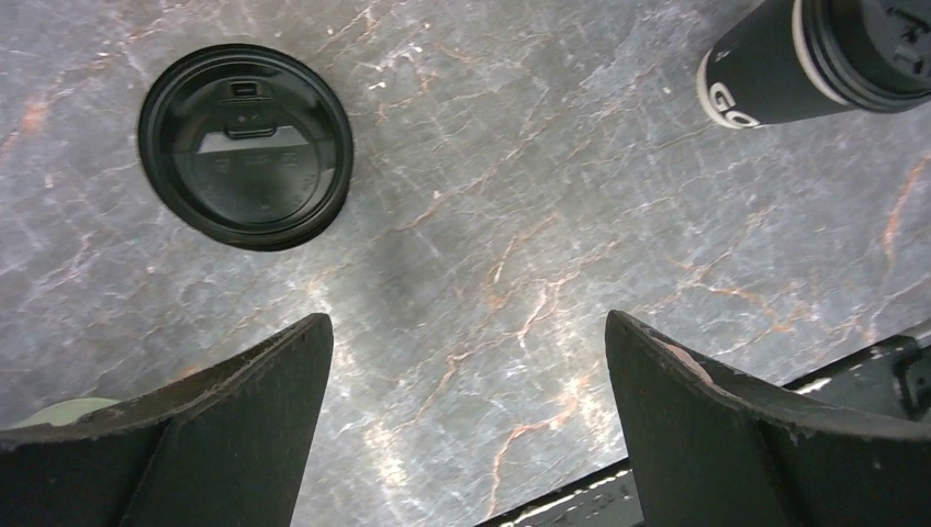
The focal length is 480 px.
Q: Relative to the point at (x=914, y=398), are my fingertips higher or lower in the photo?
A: The fingertips are higher in the photo.
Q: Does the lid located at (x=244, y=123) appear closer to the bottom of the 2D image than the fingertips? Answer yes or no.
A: No.
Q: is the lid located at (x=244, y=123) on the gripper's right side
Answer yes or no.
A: no
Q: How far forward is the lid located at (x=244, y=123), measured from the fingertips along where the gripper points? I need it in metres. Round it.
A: Around 0.12 m to go.
